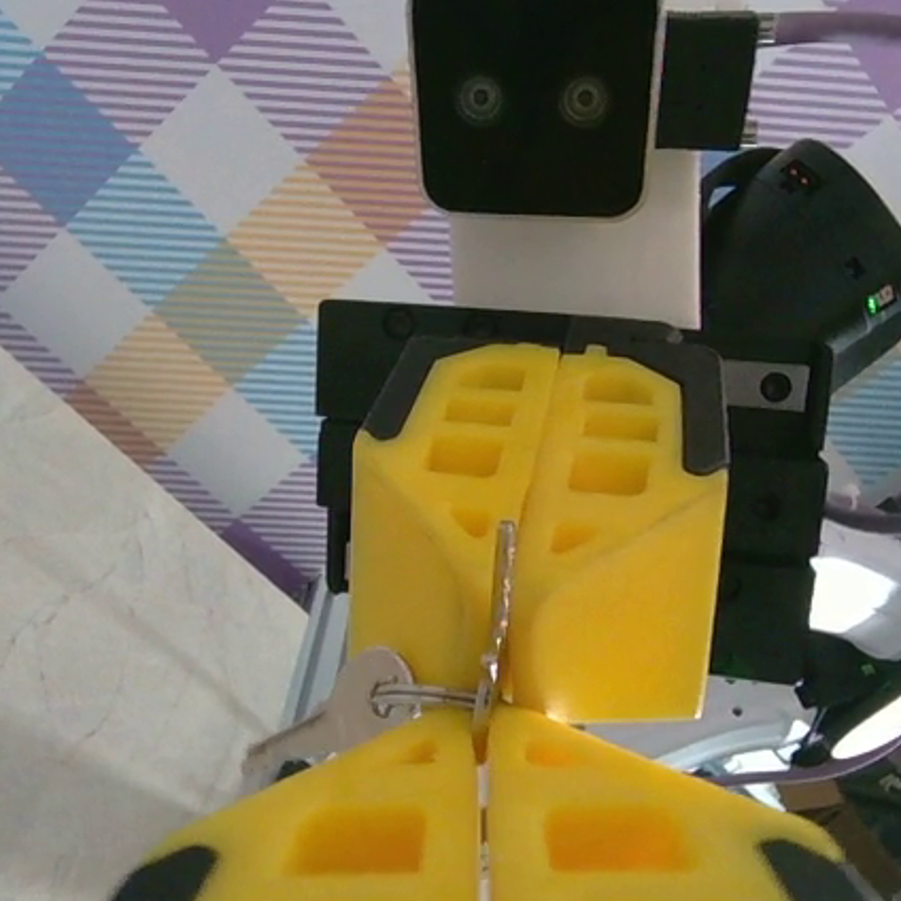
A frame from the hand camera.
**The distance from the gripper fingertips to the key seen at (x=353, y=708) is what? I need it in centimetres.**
2.4 cm

